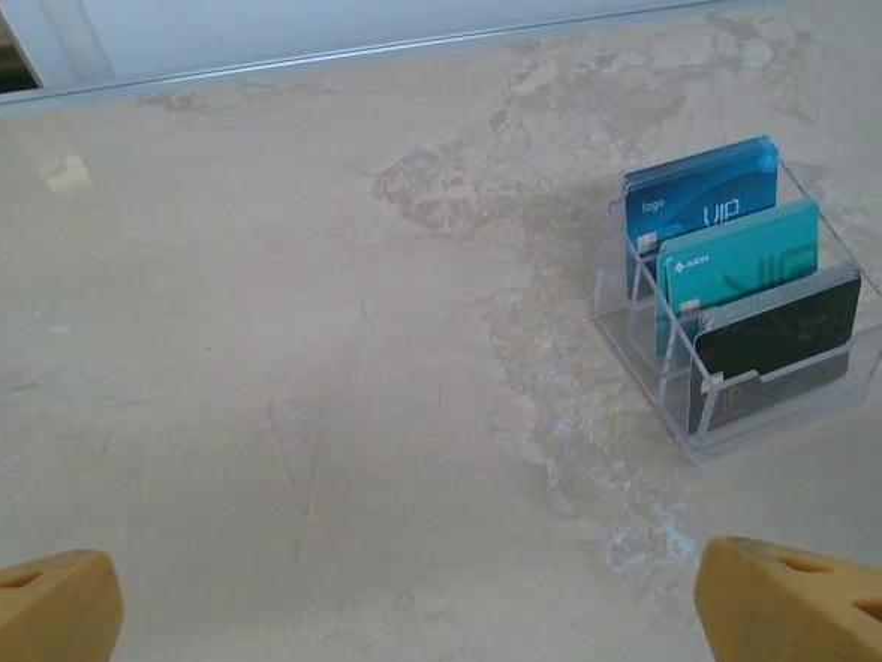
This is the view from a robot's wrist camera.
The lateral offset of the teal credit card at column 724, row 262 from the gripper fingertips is 15.2 cm to the right.
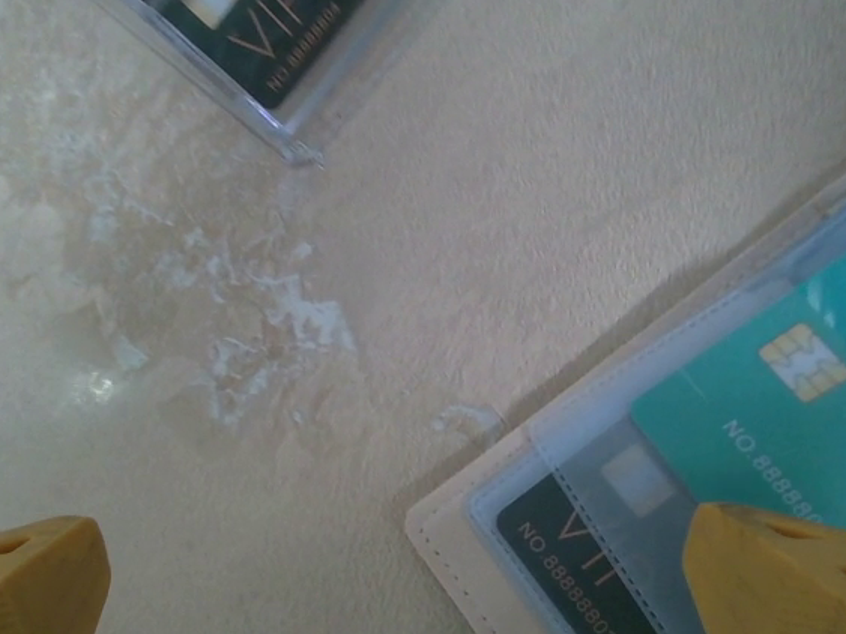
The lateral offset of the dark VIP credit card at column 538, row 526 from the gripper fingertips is 3.0 cm to the right.
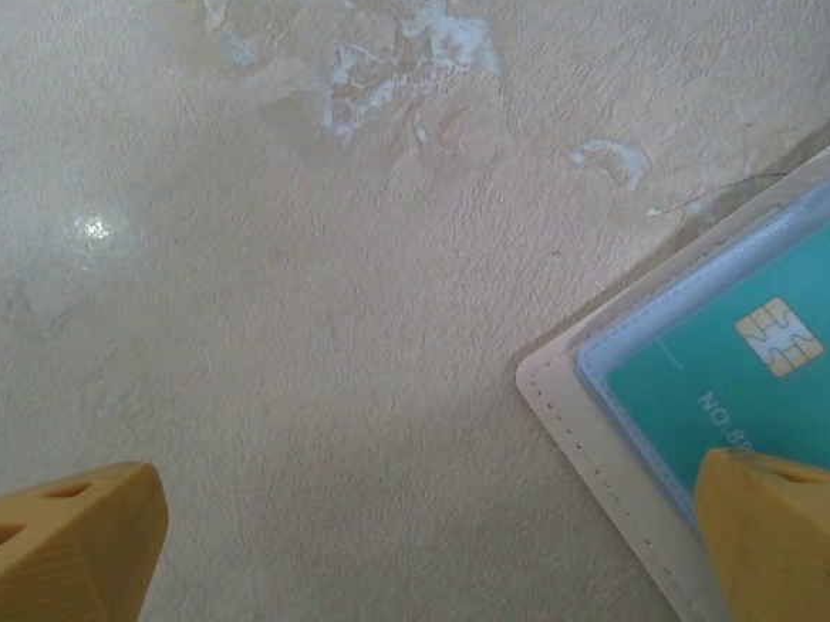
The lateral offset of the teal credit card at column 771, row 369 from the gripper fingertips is 5.8 cm to the right.
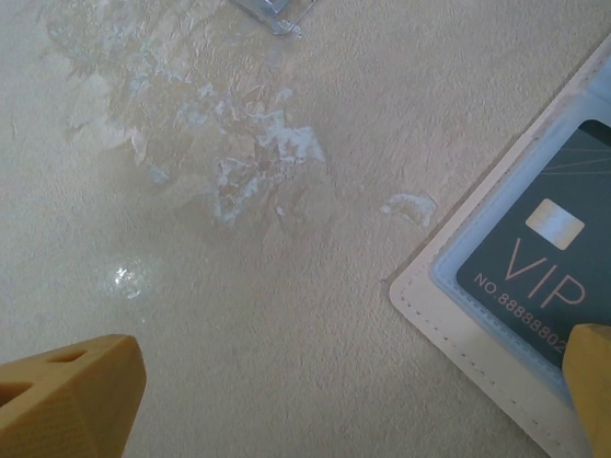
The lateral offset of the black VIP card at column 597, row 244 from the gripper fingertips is 6.0 cm to the right.
